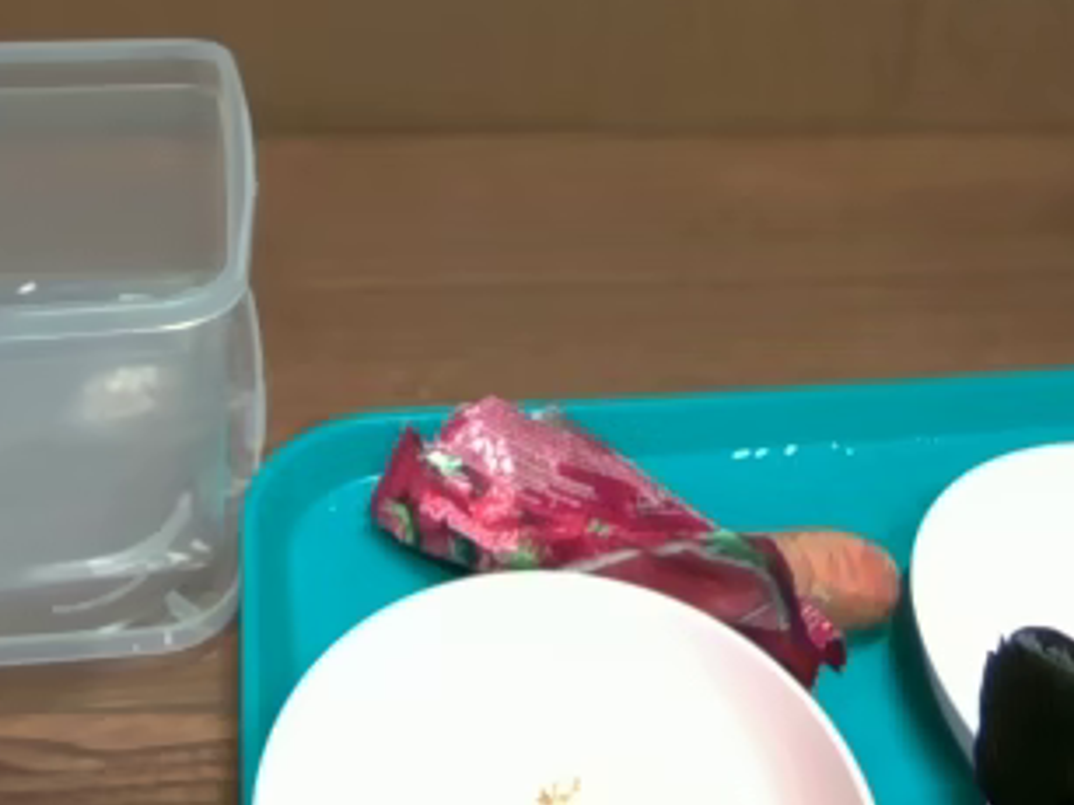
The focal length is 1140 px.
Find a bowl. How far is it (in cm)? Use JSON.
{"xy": [537, 708], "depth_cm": 26.7}
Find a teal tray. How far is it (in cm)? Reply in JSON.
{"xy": [841, 456], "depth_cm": 38.7}
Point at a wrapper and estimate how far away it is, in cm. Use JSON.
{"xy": [505, 495], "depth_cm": 32.6}
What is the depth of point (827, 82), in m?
0.629
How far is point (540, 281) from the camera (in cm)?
48.7
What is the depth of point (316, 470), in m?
0.357
